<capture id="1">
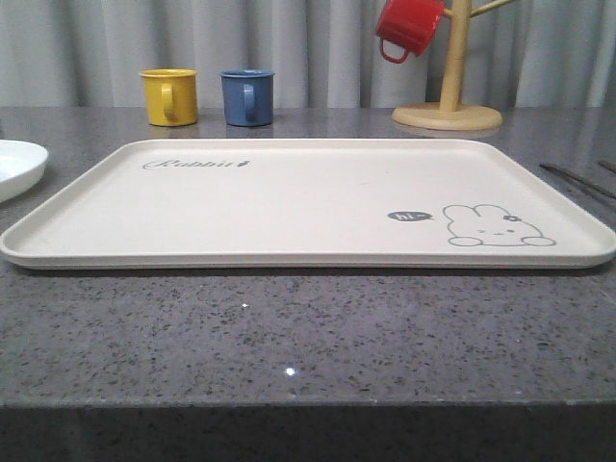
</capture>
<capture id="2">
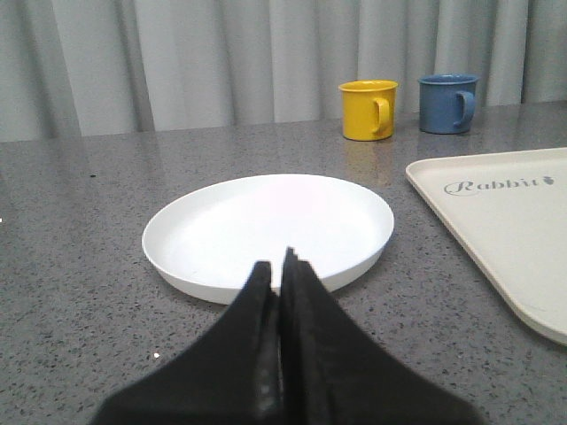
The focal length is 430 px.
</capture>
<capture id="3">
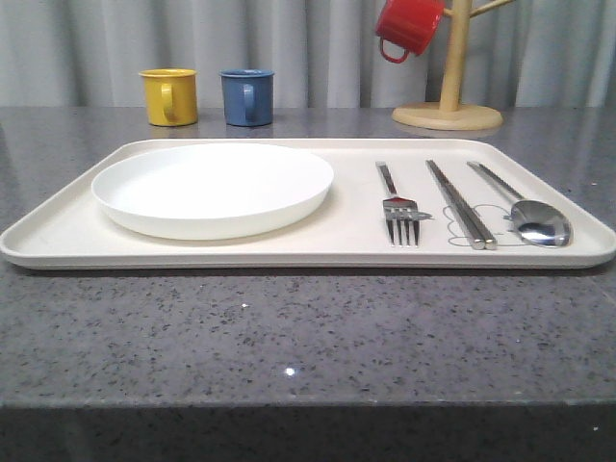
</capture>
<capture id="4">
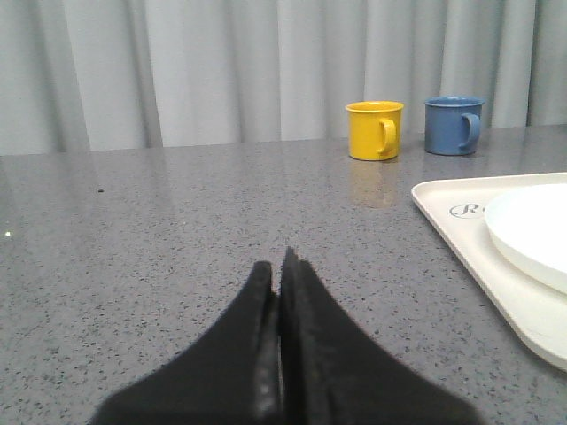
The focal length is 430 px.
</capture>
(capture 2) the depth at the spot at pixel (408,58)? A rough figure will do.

714 mm

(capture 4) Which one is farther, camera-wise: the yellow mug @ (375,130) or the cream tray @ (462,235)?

the yellow mug

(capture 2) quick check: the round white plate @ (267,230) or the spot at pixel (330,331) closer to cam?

the spot at pixel (330,331)

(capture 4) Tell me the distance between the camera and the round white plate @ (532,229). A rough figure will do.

352 mm

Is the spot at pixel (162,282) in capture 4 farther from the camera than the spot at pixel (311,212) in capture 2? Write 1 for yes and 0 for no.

0

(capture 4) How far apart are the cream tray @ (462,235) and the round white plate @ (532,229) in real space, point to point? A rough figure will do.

55 mm

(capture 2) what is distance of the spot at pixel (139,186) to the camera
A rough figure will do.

485 mm

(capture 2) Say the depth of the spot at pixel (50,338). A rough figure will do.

251 mm

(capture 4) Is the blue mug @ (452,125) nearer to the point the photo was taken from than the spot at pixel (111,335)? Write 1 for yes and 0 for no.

0

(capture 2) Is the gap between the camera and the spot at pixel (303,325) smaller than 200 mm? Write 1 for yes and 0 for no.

1

